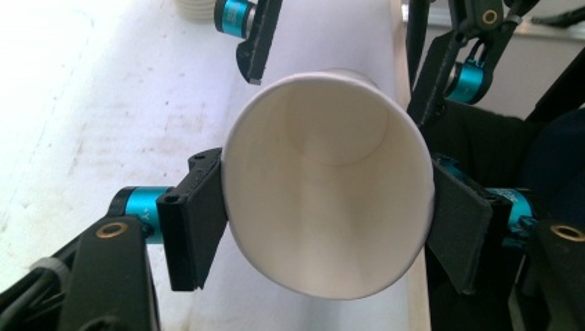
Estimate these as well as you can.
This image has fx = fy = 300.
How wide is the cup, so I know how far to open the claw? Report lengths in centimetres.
6.5 cm
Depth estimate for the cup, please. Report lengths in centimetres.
14.8 cm
